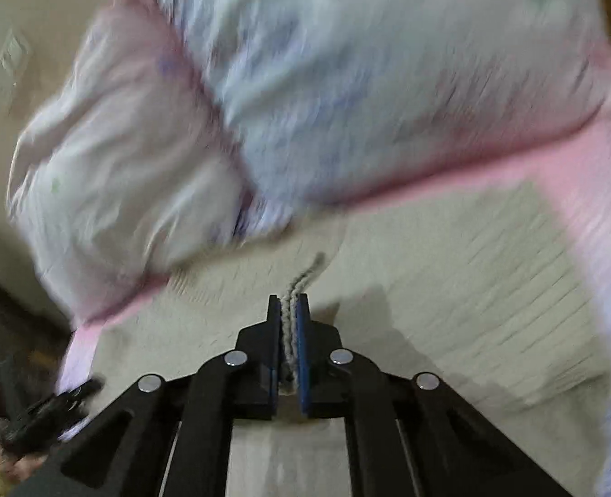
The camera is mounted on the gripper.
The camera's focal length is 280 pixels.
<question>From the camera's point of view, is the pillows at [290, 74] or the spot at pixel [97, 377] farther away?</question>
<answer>The spot at pixel [97, 377].</answer>
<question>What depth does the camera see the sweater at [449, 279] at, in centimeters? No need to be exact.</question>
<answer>~14 centimeters.</answer>
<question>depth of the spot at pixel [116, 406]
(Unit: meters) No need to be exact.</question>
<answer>~0.05 meters.</answer>
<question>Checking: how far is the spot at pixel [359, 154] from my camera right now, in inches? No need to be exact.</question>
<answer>~7 inches.</answer>
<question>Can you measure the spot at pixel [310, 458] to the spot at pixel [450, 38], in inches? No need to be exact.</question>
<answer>~9 inches.</answer>
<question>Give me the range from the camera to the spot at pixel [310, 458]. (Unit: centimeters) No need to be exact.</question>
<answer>~11 centimeters.</answer>
